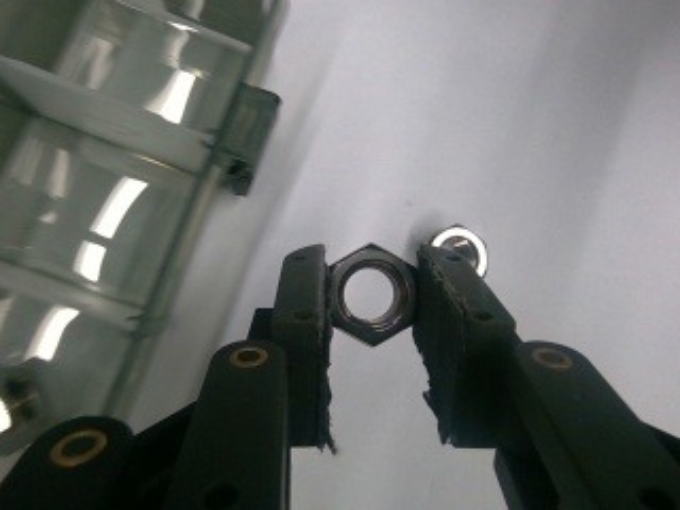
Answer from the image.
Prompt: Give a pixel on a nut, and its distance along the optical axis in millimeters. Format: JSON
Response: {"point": [370, 294], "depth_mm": 159}

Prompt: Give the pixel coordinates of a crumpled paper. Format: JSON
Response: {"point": null}

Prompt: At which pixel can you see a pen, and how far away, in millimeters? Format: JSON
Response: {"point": null, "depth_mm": null}

